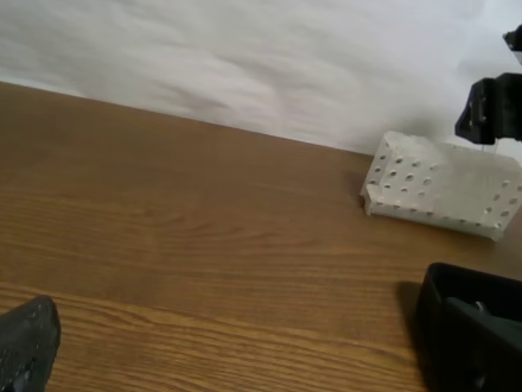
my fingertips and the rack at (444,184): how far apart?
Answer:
The rack at (444,184) is 43.7 cm away.
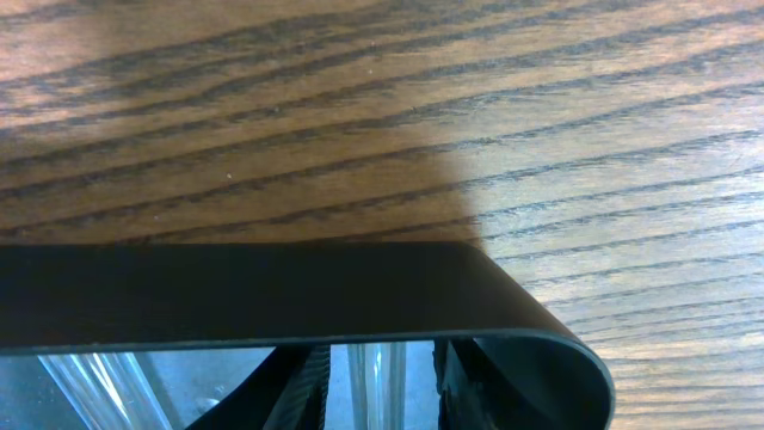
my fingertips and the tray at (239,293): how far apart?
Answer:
The tray at (239,293) is 4.3 cm away.
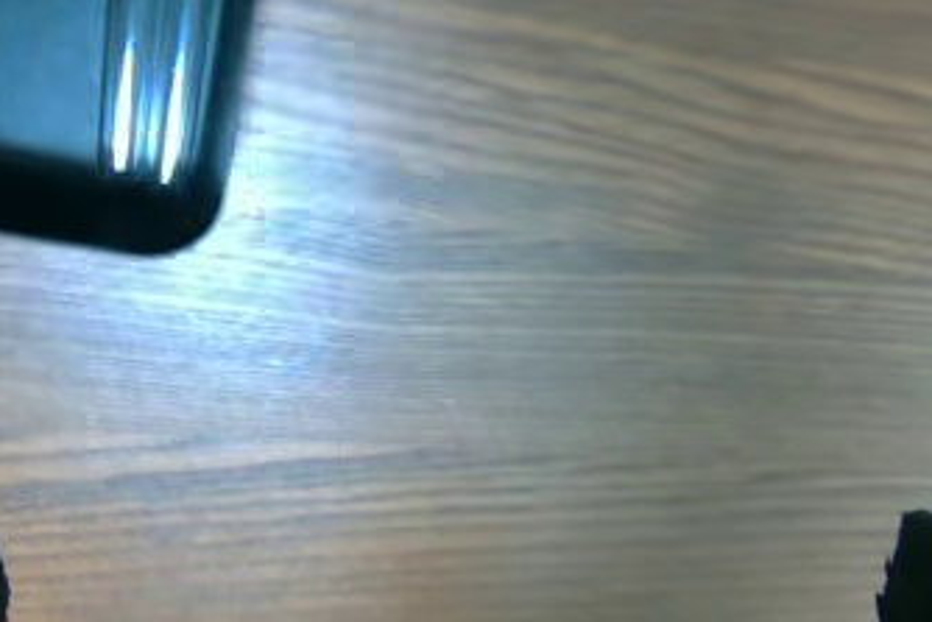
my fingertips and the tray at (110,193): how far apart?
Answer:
The tray at (110,193) is 22.3 cm away.
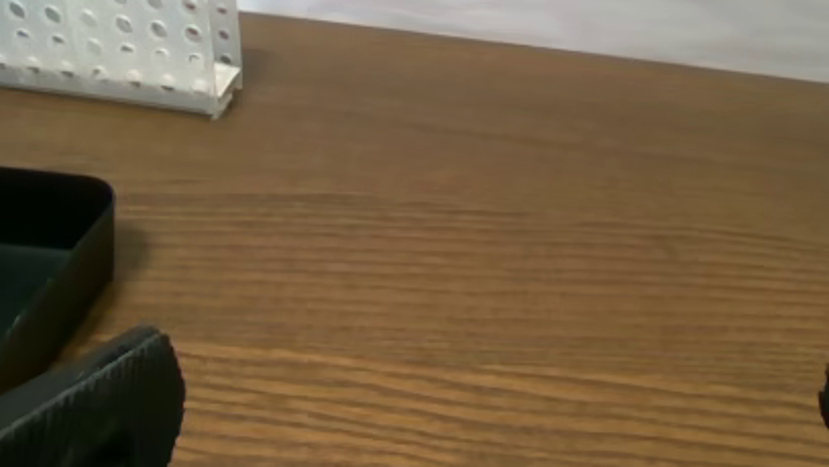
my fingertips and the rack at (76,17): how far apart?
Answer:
The rack at (76,17) is 43.2 cm away.
